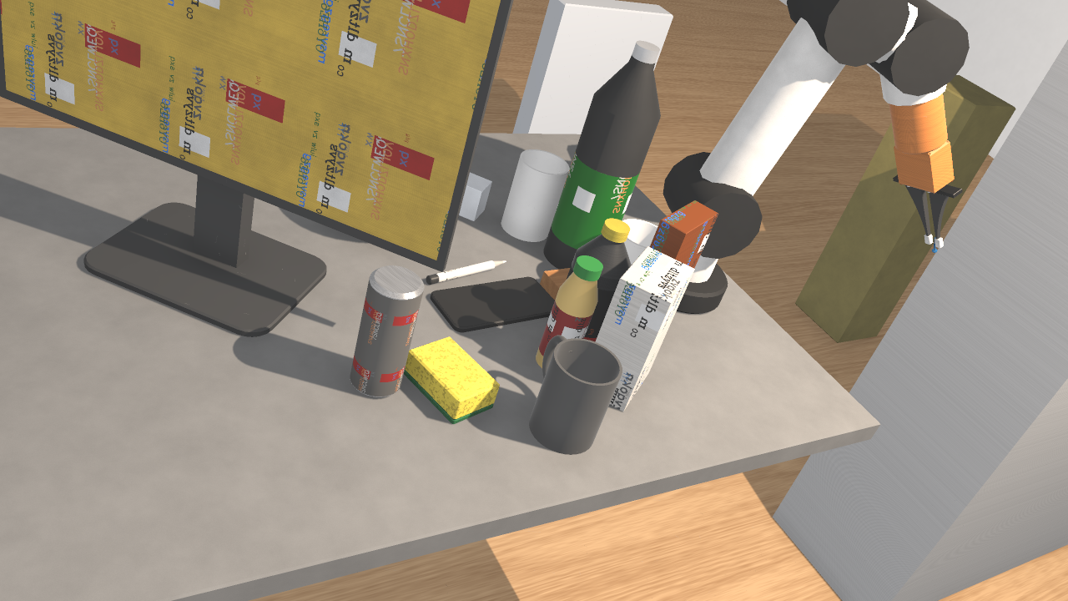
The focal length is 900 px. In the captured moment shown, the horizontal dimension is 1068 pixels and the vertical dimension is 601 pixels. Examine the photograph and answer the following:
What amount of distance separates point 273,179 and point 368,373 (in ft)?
0.74

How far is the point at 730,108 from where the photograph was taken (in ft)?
13.35

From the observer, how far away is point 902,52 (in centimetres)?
107.9

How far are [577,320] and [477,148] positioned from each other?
54.8cm

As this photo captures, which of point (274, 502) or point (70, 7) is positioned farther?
point (70, 7)

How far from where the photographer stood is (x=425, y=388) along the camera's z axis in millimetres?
935

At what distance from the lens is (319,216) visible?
935 millimetres

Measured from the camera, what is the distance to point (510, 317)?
108.0cm

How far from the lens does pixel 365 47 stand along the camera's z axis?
82.6 centimetres

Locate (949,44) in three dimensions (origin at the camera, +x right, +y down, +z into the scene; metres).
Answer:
(0.501, -0.309, 1.084)

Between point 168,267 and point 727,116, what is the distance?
333.4 centimetres

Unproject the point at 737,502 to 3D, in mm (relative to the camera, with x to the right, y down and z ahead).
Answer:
(447, 445, 1974)

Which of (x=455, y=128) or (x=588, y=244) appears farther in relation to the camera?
(x=588, y=244)

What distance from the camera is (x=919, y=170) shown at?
3.976 ft

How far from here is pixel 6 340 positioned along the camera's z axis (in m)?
0.85

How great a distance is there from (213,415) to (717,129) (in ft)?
10.69

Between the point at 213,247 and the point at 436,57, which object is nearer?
the point at 436,57
